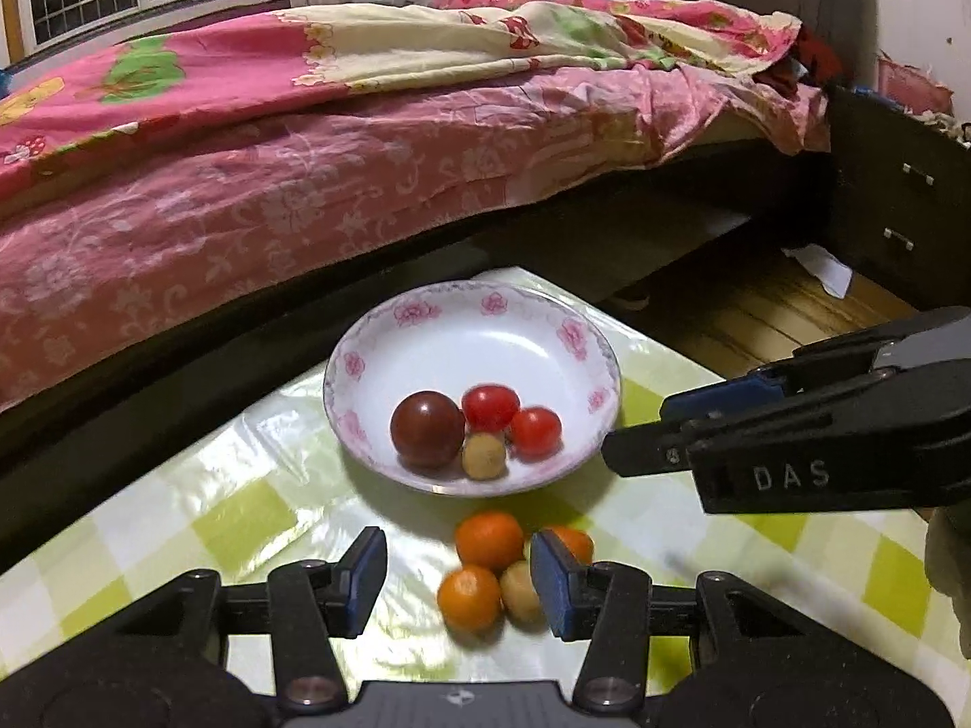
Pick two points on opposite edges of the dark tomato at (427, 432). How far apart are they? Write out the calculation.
Physical span ≈ 4.0 cm
Endpoints: (390, 432), (464, 432)
Span in the image = 464 − 390 = 74 px
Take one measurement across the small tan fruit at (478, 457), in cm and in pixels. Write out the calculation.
Physical span ≈ 2.5 cm
Endpoints: (461, 457), (507, 457)
Span in the image = 507 − 461 = 46 px
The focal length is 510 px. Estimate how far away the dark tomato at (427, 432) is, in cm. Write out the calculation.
Distance = focal length × physical span / span in the image = 510 × 4.0 / 74 = 27.6 cm
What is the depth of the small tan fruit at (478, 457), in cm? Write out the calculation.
Distance = focal length × physical span / span in the image = 510 × 2.5 / 46 = 27.7 cm
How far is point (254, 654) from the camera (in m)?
0.217
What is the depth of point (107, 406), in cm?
26.4
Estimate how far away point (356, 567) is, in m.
0.116
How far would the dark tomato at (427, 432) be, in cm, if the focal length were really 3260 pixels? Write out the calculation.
Distance = focal length × physical span / span in the image = 3260 × 4.0 / 74 = 176.2 cm
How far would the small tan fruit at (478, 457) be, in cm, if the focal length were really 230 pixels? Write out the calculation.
Distance = focal length × physical span / span in the image = 230 × 2.5 / 46 = 12.5 cm
